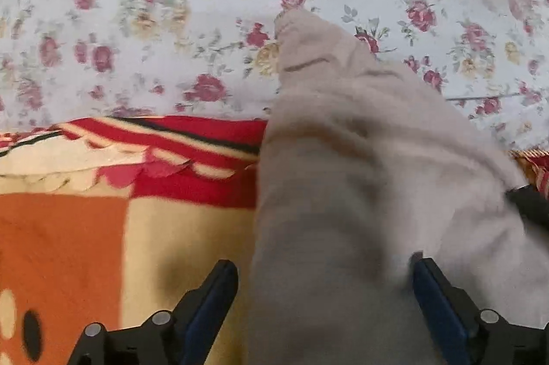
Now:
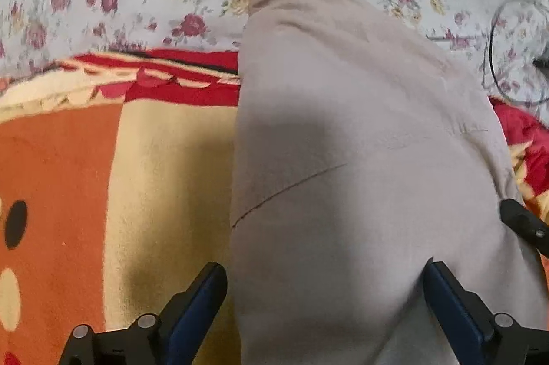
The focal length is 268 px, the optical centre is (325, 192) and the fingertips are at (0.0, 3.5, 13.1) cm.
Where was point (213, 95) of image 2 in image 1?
[239, 190]
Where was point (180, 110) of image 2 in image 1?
[199, 214]
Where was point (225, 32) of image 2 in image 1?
[252, 97]
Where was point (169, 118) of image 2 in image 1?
[184, 229]
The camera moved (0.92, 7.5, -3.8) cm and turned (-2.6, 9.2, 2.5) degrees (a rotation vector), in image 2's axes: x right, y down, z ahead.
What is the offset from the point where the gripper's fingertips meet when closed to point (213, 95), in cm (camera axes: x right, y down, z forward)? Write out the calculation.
Same point in image 1: (239, 190)
Lens distortion: too large to triangulate
Estimated depth ≈ 19.7 cm
Right of the camera ≈ -9.3 cm
Down from the camera ≈ -8.0 cm
From the fingertips = (right, down, depth) - fingertips = (-9.3, -8.0, 19.7) - (0.0, 3.5, 13.1) = (-9.3, -11.5, 6.6) cm
Between the fingers? no
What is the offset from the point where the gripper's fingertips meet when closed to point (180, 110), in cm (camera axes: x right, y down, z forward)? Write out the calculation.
Same point in image 1: (199, 214)
Lens distortion: too large to triangulate
Estimated depth ≈ 17.6 cm
Right of the camera ≈ -11.1 cm
Down from the camera ≈ -6.2 cm
From the fingertips = (right, down, depth) - fingertips = (-11.1, -6.2, 17.6) - (0.0, 3.5, 13.1) = (-11.1, -9.7, 4.5) cm
Between the fingers? no
